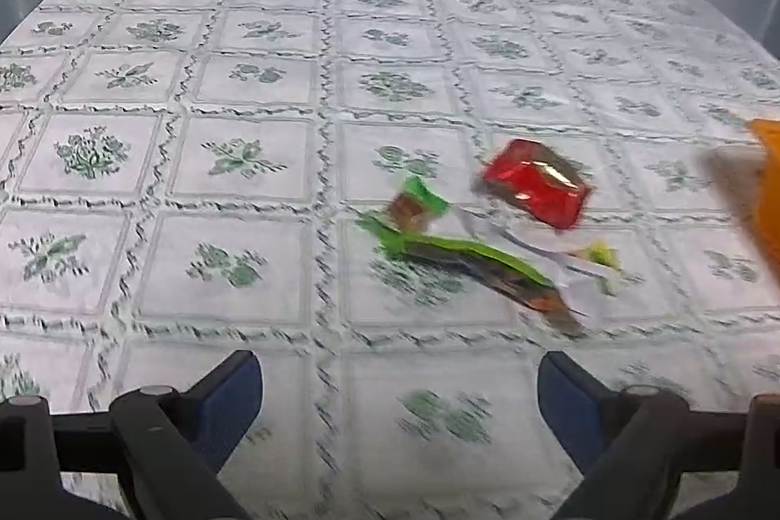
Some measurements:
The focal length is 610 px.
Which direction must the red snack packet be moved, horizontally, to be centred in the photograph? left
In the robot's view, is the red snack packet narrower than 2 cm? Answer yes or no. no
